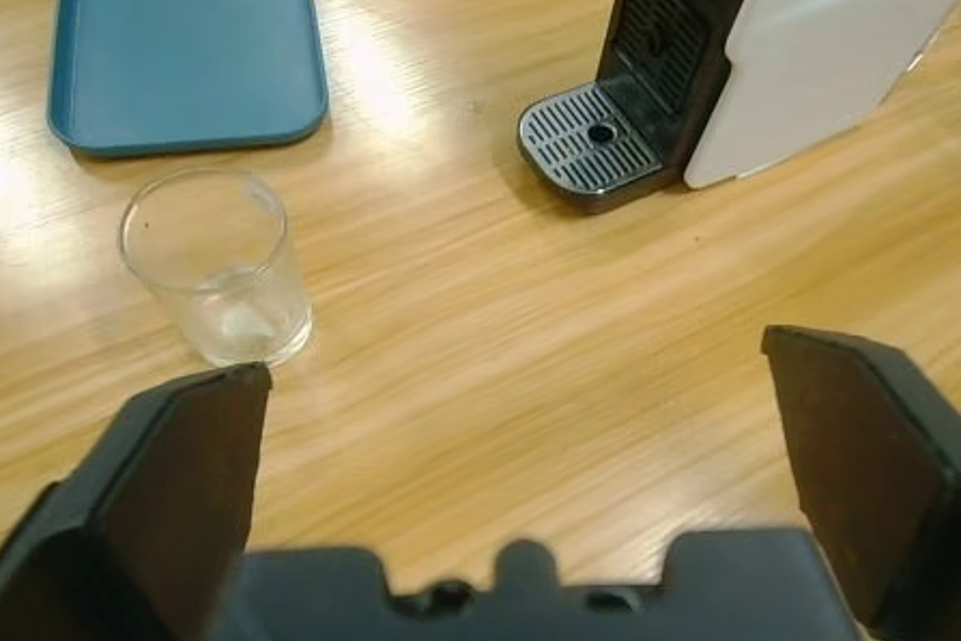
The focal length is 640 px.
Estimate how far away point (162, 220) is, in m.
0.319
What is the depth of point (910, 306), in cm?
42.1
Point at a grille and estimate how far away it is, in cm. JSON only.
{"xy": [581, 138], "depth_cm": 41.5}
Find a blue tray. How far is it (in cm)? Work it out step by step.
Position in the image: (188, 37)
Edge pixels: (55, 39), (314, 20)
Span in the image = sqrt((314 - 55)^2 + (39 - 20)^2) = 260 px
Actual span: about 17.2 cm
Distance from the camera = focal length * actual span / span in the image = 640 * 17.2 / 260 = 42.3 cm
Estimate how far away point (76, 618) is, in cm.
7.4
